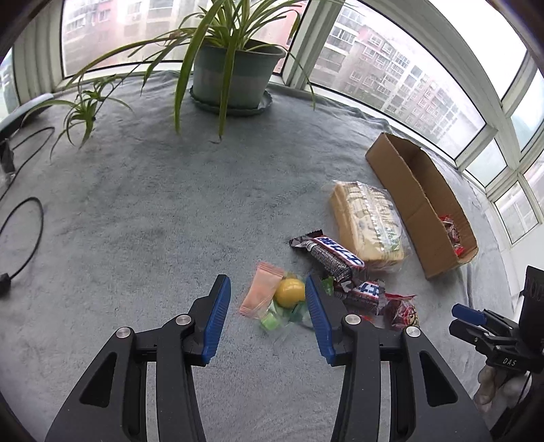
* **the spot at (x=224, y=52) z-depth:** 0.20 m
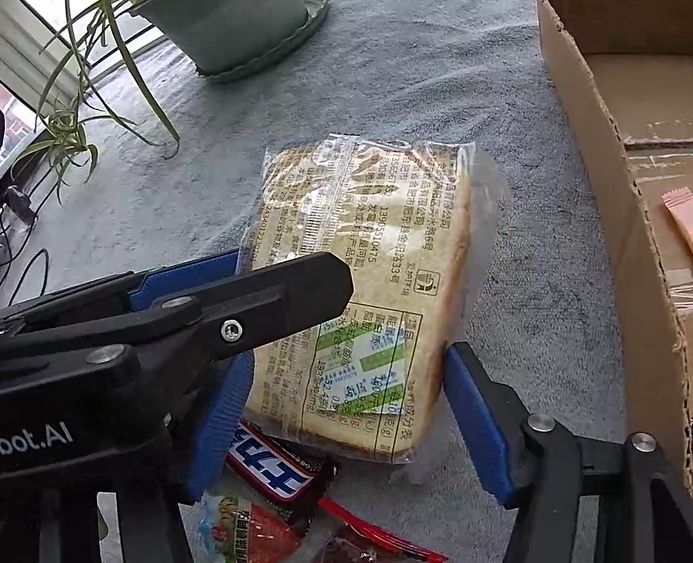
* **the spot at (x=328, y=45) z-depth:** 0.27 m
